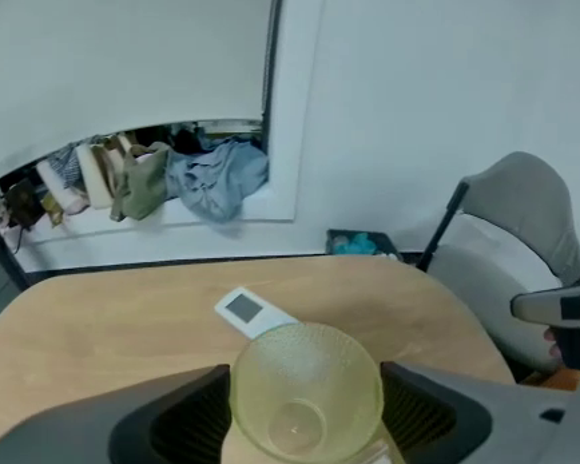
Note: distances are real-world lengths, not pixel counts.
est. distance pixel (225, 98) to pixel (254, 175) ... 32.0 centimeters
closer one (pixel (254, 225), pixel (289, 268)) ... pixel (289, 268)
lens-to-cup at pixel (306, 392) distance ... 8.4 centimeters
